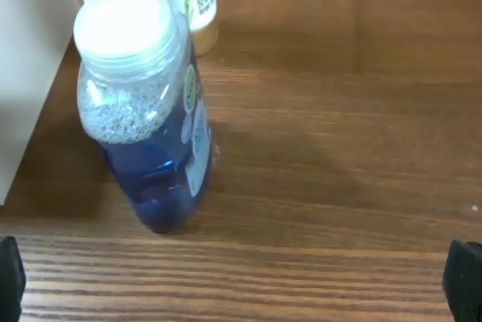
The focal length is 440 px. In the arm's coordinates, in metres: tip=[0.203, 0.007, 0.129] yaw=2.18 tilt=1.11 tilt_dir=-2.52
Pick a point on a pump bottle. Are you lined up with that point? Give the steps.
Pump bottle: at (141, 87)
Spot straight below the gripper: below the picture
Offset right in the picture ≈ -0.043 m
Offset up in the picture ≈ 0.080 m
Picture right, in the arm's axes = (cos(yaw), sin(yaw)) = (cos(2.18), sin(2.18)) = (-0.572, 0.820)
Picture up, in the arm's axes = (-sin(yaw), cos(yaw)) = (-0.820, -0.572)
Move = offset right × picture right + offset up × picture up = -0.043 × (-0.572, 0.820) + 0.080 × (-0.820, -0.572) = (-0.041, -0.081) m
Goal = tip + move = (0.203, 0.007) + (-0.041, -0.081) = (0.162, -0.074) m
Length of the move = √((-0.041)² + (-0.081)²) = 0.091 m
Lined up (within 0.02 m)? 0.091 ≥ 0.02, so no
